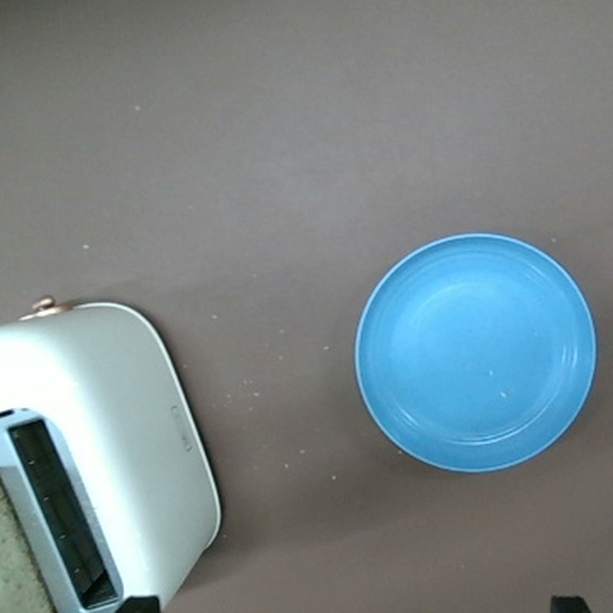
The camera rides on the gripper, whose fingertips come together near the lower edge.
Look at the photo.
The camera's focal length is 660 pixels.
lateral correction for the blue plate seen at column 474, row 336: right: 0.07 m
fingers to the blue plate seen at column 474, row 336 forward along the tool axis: 0.40 m
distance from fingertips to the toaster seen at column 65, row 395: 0.31 m
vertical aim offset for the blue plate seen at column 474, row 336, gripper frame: up: 0.05 m
